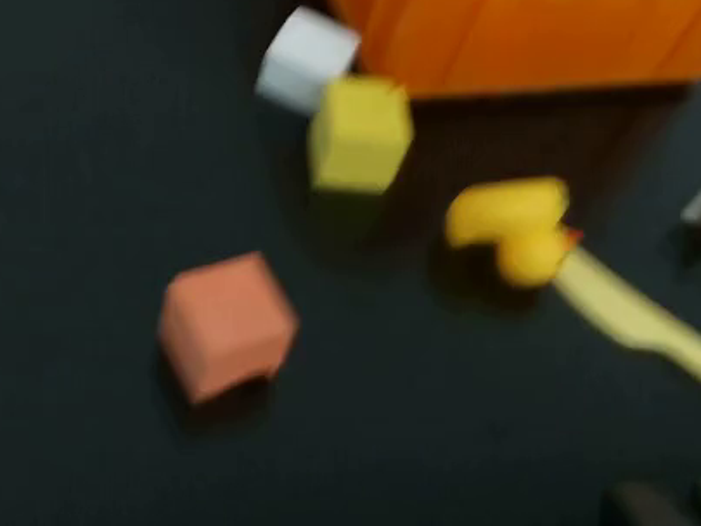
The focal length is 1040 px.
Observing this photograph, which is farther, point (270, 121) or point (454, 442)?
point (270, 121)

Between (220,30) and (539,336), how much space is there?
23.5cm

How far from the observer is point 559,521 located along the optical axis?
1.389 feet

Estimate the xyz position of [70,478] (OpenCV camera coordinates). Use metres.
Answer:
(-0.105, 0.081, 0.383)

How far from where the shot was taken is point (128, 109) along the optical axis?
508 mm

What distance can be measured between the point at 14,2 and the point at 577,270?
1.031ft

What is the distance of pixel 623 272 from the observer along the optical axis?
1.707 feet

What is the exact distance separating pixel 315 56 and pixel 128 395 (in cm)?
20.8

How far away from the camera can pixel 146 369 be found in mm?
420

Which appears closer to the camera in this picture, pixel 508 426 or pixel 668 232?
pixel 508 426

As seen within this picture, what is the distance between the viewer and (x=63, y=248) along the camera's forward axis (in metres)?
0.447

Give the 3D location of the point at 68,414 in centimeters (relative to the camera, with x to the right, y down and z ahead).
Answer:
(-11.0, 5.9, 39.9)

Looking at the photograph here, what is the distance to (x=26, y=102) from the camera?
1.621 ft

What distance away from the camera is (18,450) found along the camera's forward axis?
38.5 cm

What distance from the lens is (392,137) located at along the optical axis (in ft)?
1.602

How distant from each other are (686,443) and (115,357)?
246mm

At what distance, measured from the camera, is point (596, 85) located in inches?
23.75

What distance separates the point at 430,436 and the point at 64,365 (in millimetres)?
152

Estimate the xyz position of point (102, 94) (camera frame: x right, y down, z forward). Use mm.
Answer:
(-122, -83, 510)

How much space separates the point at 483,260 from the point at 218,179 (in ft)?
0.432

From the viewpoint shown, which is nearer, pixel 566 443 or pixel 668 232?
pixel 566 443
